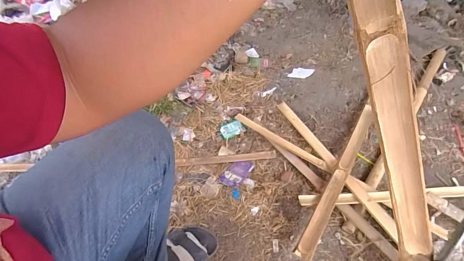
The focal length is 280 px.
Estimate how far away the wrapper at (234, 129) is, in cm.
101.6
